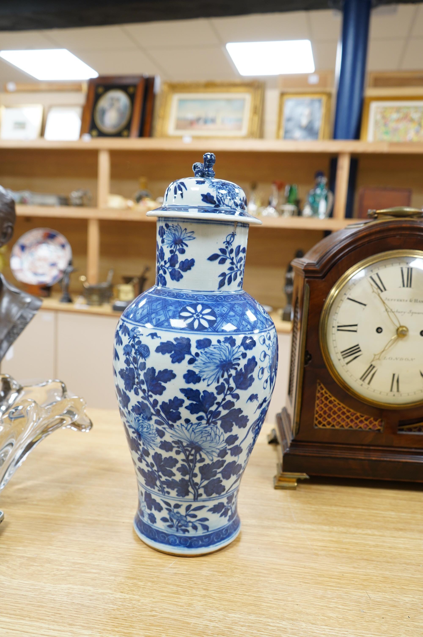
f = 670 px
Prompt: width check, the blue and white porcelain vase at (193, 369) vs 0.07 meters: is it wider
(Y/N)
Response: Y

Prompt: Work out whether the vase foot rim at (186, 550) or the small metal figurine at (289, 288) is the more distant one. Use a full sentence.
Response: Between the vase foot rim at (186, 550) and the small metal figurine at (289, 288), the more distant from the lens is the small metal figurine.

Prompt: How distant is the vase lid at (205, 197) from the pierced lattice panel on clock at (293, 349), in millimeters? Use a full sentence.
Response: The distance of the pierced lattice panel on clock at (293, 349) from the vase lid at (205, 197) is about 318 millimeters.

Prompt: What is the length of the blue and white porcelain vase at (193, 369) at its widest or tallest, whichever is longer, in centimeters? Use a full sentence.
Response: The real-world length of the blue and white porcelain vase at (193, 369) comes to approximately 43.6 centimeters.

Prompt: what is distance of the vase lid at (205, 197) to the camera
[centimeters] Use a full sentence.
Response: Along the camera's viewing axis, the vase lid at (205, 197) is 72.3 centimeters out.

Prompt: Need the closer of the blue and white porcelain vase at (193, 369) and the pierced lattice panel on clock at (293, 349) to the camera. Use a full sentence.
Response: The blue and white porcelain vase at (193, 369) and the pierced lattice panel on clock at (293, 349) differ in depth, and the closer of them is the blue and white porcelain vase.

